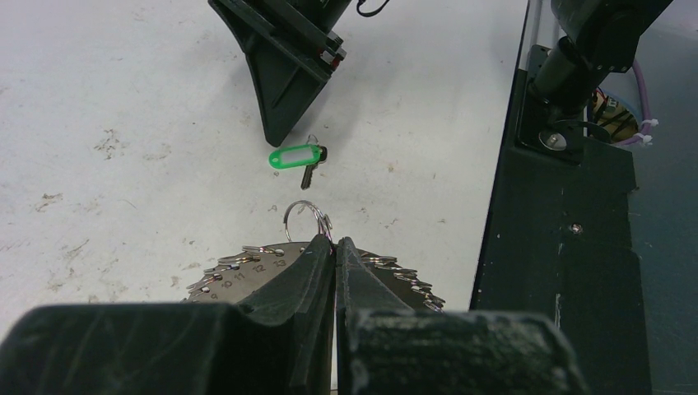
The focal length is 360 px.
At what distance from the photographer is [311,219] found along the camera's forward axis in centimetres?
30.6

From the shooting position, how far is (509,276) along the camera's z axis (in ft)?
0.963

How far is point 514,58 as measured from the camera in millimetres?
466

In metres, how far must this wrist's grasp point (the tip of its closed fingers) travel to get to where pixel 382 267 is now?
0.028

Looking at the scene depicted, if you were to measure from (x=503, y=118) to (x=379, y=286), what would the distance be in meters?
0.370

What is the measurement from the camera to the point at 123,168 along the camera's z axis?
31.5cm

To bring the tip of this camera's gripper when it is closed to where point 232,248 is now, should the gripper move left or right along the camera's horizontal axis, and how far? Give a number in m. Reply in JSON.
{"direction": "left", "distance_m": 0.086}

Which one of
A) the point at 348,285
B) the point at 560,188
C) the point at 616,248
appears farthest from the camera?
the point at 560,188

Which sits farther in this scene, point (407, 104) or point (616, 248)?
point (407, 104)

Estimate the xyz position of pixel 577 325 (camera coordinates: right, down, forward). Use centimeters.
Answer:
(18.0, 9.6, 27.5)

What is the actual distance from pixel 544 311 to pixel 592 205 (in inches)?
5.21

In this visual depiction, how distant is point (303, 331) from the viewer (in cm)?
6.6

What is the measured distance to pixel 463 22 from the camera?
19.76 inches

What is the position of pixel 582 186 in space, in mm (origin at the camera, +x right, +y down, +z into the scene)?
(236, -16, 353)

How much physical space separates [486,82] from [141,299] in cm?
42.3

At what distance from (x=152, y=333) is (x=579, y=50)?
0.410 m

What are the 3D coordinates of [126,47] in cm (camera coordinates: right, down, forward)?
(-25.4, -17.8, 40.6)

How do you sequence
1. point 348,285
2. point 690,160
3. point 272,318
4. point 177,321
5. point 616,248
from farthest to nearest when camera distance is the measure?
point 690,160, point 616,248, point 348,285, point 272,318, point 177,321

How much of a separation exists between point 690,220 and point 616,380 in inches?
7.80

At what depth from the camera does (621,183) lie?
360 millimetres

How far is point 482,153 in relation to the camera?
36.8 centimetres

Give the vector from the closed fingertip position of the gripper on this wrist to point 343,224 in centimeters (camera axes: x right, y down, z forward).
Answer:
(0.2, 0.2, 15.7)

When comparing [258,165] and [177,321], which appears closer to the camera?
[177,321]

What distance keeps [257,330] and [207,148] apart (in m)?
0.327

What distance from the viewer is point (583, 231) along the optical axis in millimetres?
324

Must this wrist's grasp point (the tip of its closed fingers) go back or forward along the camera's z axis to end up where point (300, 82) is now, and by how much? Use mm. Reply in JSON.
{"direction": "forward", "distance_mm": 134}

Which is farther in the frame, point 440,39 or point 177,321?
point 440,39
